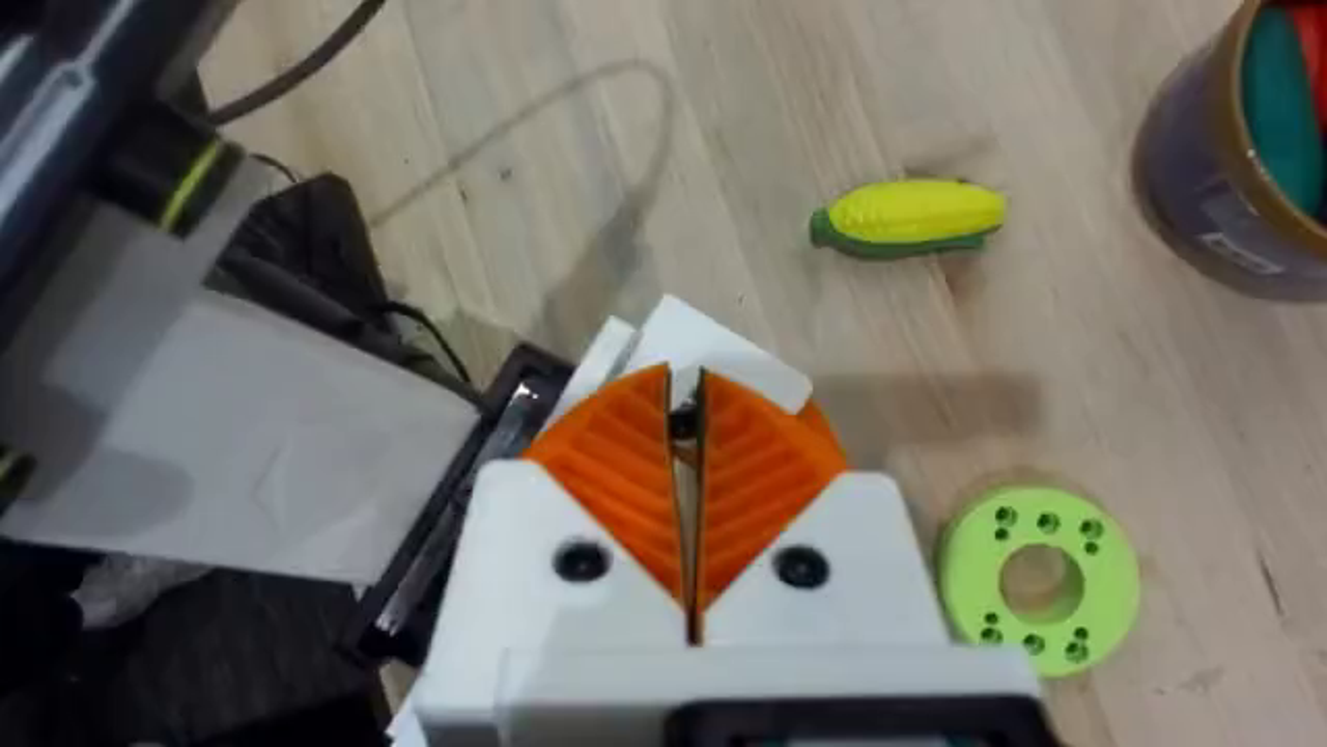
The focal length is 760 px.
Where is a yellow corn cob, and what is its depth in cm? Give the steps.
Position in the image: (913, 212)
Edge pixels: (811, 218), (1004, 218)
Apparent span = 1004 - 811 = 193 px
True span ≈ 8.9 cm
Depth = focal length * true span / apparent span = 760 * 8.9 / 193 = 35.0 cm
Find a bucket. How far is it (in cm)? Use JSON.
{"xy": [1222, 167], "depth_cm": 28.6}
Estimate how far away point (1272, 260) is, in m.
0.306
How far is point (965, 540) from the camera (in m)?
0.357
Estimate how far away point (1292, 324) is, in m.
0.353
